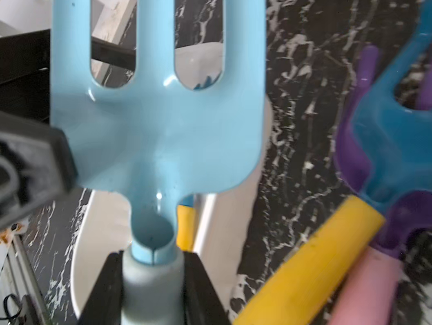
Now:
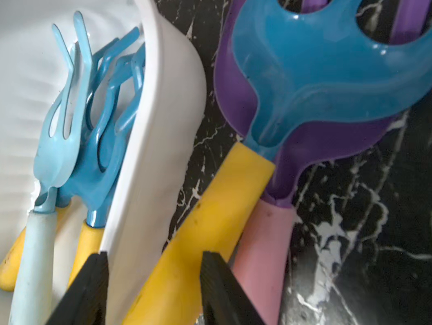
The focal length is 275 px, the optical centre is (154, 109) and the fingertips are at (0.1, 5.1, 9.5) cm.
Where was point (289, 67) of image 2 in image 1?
[402, 148]
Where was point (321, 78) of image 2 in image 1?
[431, 160]
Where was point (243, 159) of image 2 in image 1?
[355, 208]
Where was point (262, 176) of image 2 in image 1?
[373, 224]
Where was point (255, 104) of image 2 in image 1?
[369, 171]
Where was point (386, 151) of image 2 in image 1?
out of view
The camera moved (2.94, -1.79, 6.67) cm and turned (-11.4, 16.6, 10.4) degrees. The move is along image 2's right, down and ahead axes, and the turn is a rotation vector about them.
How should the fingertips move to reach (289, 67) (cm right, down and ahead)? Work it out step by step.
Same point in image 1: (402, 148)
Lens distortion: small
Corrected for the turn = (402, 148) rotated by (11.4, -16.6, -10.4) degrees = (284, 60)
Shift in y = 60 − 67 = -7 px, too small to triangulate
Estimated depth ≈ 12.0 cm
Right of the camera = (x − centre x) × depth ÷ focal length = (289 − 154) × 12.0 ÷ 275 = 5.9 cm
Down from the camera = (y − centre y) × depth ÷ focal length = (67 − 109) × 12.0 ÷ 275 = -1.8 cm
From the fingertips = (right, down, depth) − fingertips = (5.9, -1.8, 12.0) − (0.1, 5.1, 9.5) = (5.8, -6.9, 2.5) cm
Would closing now pinch that exact spot? no
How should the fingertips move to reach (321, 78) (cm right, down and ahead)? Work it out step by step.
Same point in image 1: (431, 160)
Lens distortion: small, but non-square pixels can throw off triangulation
Estimated depth ≈ 11.5 cm
Right of the camera = (x − centre x) × depth ÷ focal length = (321 − 154) × 11.5 ÷ 275 = 7.0 cm
Down from the camera = (y − centre y) × depth ÷ focal length = (78 − 109) × 11.5 ÷ 275 = -1.3 cm
From the fingertips = (right, down, depth) − fingertips = (7.0, -1.3, 11.5) − (0.1, 5.1, 9.5) = (6.9, -6.4, 2.0) cm
Would closing now pinch that exact spot? no
